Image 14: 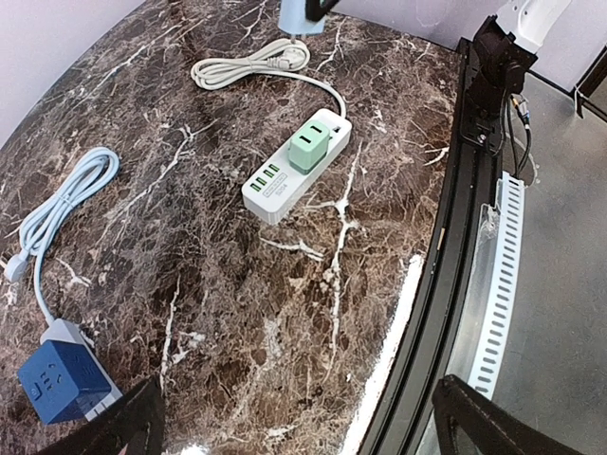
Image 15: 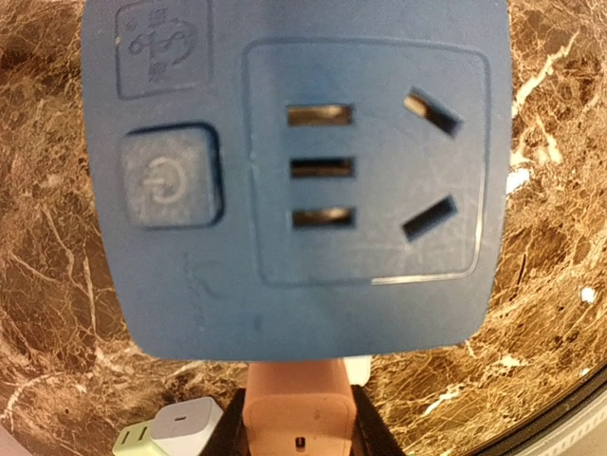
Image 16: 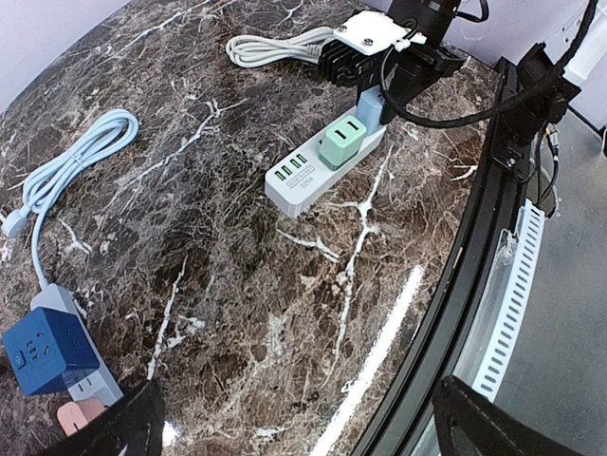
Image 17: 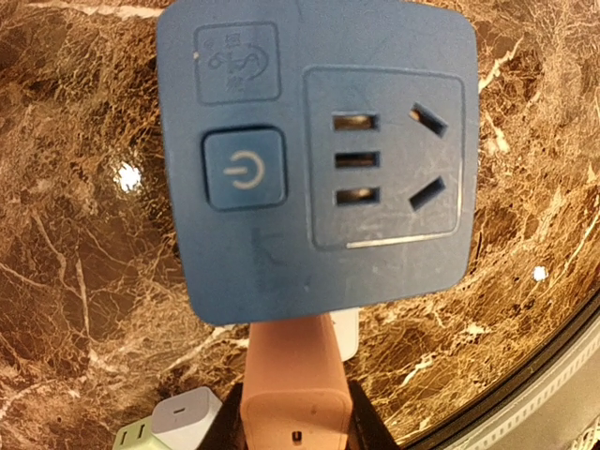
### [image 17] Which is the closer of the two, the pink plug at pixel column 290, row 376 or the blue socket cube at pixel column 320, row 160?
the blue socket cube

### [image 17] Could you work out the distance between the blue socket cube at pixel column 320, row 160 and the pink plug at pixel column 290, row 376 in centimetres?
approximately 5.2 centimeters

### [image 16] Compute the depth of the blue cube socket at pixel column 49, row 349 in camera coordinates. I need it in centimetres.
approximately 19.4 centimeters

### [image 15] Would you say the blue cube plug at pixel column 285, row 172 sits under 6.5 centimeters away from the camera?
yes

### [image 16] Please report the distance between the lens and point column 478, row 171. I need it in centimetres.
approximately 38.9 centimeters

